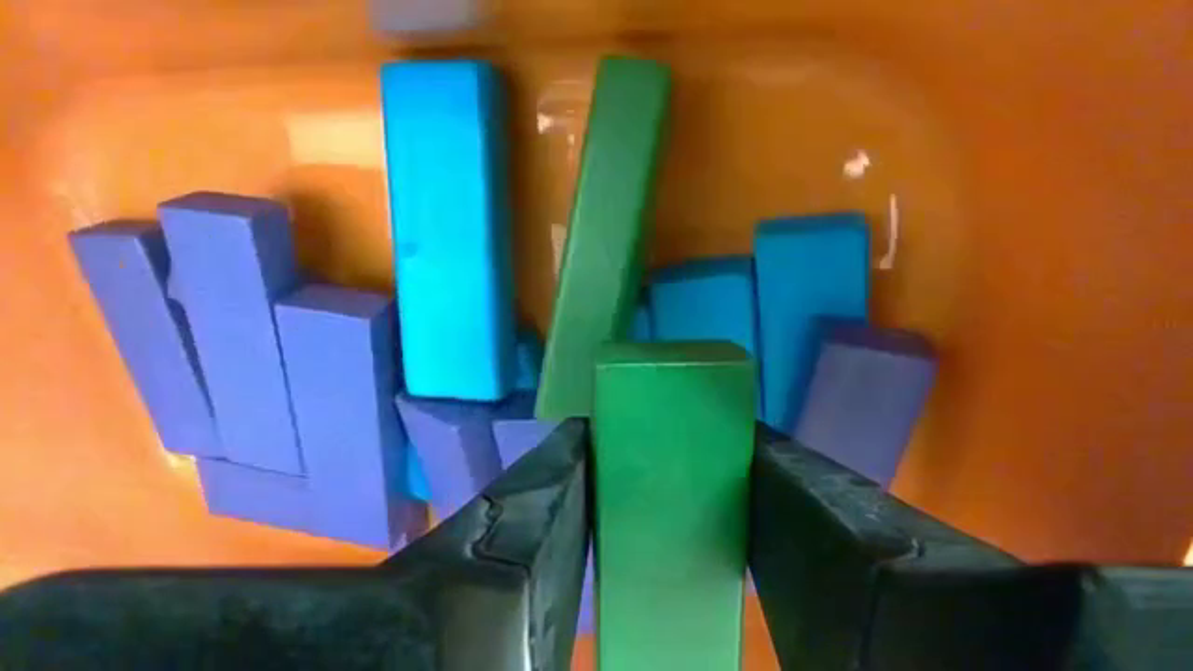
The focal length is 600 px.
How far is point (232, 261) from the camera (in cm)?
14.2
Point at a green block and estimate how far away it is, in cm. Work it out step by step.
Position in the image: (627, 114)
Edge pixels: (568, 234), (644, 248)
Size in pixels = √((644 - 568)² + (248 - 234)²) = 77 px
True size ≈ 1.6 cm
Depth = focal length · true size / size in pixels = 600 · 1.6 / 77 = 12.5 cm
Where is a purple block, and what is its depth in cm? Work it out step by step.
Position in the image: (877, 362)
Edge pixels: (810, 389), (919, 414)
Size in pixels = √((919 - 810)² + (414 - 389)²) = 112 px
True size ≈ 2.4 cm
Depth = focal length · true size / size in pixels = 600 · 2.4 / 112 = 12.9 cm
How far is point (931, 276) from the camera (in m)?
0.139
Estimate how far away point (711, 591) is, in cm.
9.5
